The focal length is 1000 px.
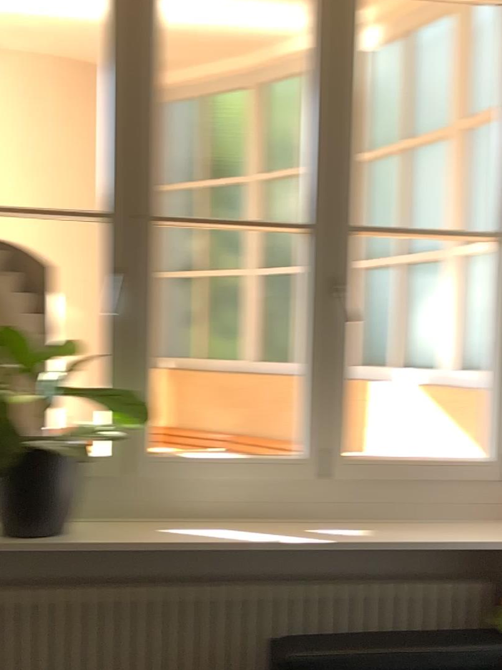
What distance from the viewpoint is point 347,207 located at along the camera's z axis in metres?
3.13

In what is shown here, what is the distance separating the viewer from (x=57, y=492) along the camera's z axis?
2.74 meters

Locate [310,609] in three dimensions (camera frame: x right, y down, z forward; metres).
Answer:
(0.18, 0.84, 2.98)

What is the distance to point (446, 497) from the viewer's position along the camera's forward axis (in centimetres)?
318

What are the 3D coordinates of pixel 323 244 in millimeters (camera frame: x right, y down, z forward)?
(227, -279, 3115)

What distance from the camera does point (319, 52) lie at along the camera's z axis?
315 cm

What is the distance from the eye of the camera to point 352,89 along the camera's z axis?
3152 millimetres

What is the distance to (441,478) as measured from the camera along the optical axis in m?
3.22

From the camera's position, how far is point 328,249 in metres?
3.11

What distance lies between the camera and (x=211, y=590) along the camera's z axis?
2983 millimetres

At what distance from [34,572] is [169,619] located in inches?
16.6

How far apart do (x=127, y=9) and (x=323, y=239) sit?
900 millimetres

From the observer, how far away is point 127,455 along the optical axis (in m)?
3.05

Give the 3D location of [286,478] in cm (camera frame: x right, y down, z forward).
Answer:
(11, 46, 315)
